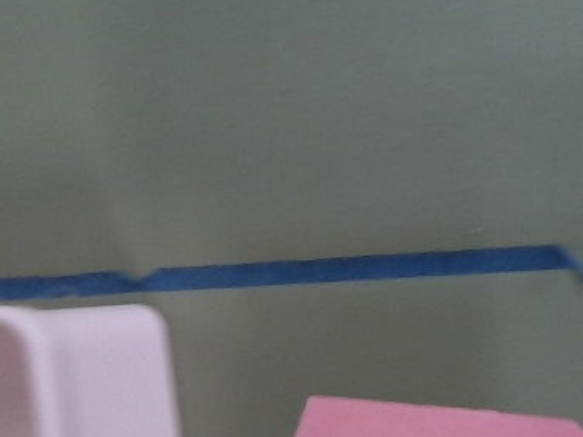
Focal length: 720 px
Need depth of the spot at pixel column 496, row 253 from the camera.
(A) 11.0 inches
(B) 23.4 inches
(A)
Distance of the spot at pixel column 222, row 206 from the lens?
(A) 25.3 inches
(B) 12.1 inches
(B)
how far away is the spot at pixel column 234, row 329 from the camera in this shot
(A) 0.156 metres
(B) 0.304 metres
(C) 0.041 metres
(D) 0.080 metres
(B)
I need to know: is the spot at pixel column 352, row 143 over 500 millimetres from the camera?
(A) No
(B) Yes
(A)
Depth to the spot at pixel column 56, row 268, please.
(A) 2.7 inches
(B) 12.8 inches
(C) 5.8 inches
(B)
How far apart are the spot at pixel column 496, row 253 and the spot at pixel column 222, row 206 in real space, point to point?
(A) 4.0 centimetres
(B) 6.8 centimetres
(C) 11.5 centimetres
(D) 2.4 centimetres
(C)
